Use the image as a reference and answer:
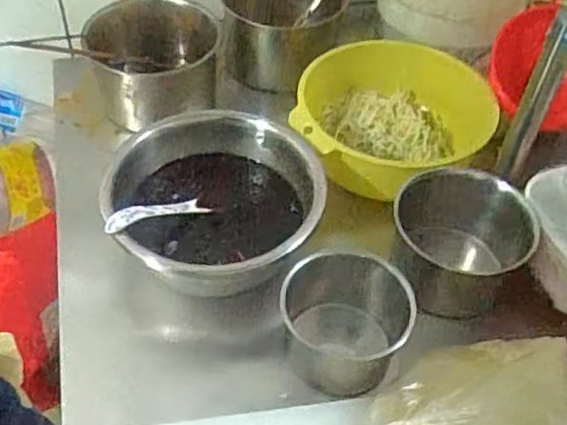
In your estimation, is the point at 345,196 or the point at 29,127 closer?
the point at 345,196

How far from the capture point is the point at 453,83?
1.000 m

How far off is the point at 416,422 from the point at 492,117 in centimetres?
53.5

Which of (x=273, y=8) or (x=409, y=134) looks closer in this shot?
(x=409, y=134)

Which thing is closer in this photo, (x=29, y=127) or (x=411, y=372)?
(x=411, y=372)

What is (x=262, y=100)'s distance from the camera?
1.122 metres

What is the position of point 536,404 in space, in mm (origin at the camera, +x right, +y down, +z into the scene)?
(245, 187, 662)

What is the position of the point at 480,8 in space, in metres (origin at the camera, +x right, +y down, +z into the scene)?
(0.289, -0.301, 1.004)

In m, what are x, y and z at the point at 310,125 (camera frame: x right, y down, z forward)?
(0.033, -0.112, 0.866)

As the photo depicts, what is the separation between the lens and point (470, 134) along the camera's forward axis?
40.42 inches

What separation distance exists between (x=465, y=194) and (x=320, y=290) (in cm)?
21.8

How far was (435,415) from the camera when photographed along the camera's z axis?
24.22 inches

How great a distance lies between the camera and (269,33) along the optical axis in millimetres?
1053

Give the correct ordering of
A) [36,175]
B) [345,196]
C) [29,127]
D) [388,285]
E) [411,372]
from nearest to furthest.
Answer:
[411,372] → [388,285] → [345,196] → [36,175] → [29,127]

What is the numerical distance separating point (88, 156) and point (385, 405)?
63.2 centimetres

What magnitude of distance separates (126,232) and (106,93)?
0.324m

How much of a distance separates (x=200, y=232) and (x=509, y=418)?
0.389 meters

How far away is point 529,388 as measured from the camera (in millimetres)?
671

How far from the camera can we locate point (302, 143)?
2.796 feet

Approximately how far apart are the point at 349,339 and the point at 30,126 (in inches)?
30.79

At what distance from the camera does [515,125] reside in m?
0.794

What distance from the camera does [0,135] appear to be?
120.0 cm

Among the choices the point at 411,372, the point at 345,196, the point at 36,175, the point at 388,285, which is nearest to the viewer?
the point at 411,372
